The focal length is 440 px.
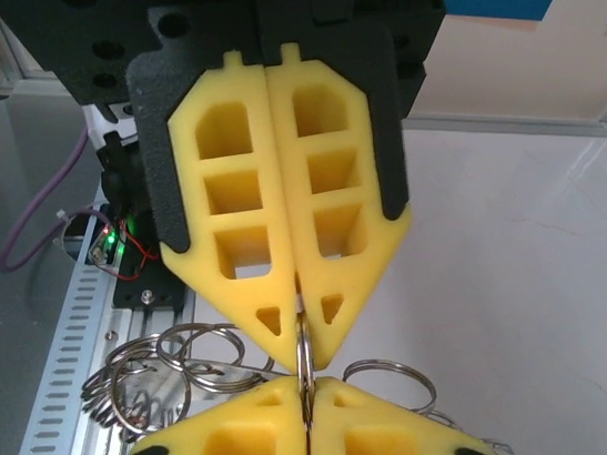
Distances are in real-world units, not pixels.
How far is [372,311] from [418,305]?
5.4cm

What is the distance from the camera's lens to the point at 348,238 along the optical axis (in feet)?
0.32

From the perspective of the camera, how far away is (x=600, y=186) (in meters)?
0.63

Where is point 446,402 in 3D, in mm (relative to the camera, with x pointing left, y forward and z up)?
(-136, 407, -166)

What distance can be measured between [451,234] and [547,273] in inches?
4.79

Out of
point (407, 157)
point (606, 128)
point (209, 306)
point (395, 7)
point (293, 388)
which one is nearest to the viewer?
point (293, 388)

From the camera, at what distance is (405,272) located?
0.50 metres

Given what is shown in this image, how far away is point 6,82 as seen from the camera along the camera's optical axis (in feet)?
2.12

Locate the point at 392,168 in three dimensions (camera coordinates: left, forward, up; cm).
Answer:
(-1.8, 8.7, 1.2)

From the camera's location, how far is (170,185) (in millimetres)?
83

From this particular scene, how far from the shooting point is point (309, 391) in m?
0.08

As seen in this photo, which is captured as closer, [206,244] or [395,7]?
[206,244]

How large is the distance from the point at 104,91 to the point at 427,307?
1.384ft

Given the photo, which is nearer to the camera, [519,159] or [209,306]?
[209,306]

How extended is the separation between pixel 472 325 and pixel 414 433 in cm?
43.6

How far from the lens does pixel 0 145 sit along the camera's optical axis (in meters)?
0.56

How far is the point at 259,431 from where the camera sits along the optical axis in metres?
0.07

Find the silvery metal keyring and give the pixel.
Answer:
[173, 360]
